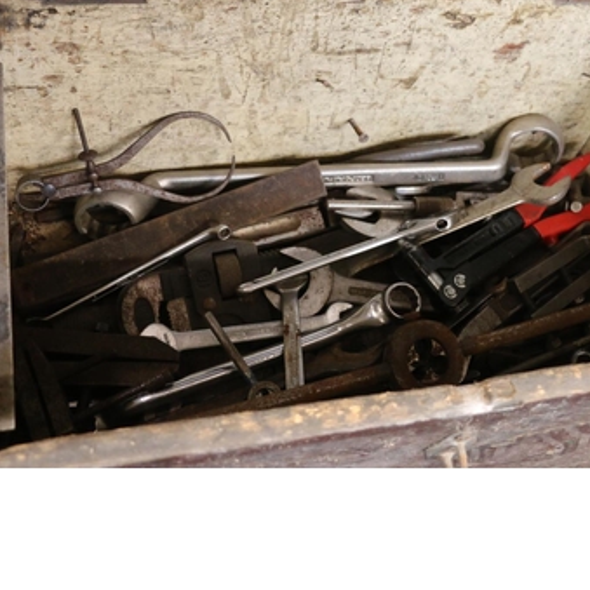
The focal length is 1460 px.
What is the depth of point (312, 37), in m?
1.193
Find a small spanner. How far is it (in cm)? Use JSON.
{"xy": [435, 223], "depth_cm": 126.5}
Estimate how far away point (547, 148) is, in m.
1.383
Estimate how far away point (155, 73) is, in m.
1.180
